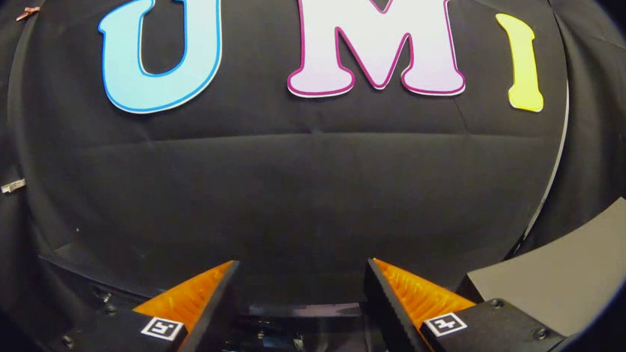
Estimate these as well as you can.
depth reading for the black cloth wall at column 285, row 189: 45.6 cm.
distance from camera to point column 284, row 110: 40.2 cm.
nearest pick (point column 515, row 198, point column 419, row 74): Point column 419, row 74.
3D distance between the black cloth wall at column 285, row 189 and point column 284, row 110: 16.4 cm.
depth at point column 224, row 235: 48.8 cm.
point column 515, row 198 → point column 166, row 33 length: 94.0 cm.
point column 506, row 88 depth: 39.8 cm.
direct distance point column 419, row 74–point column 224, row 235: 53.5 cm.
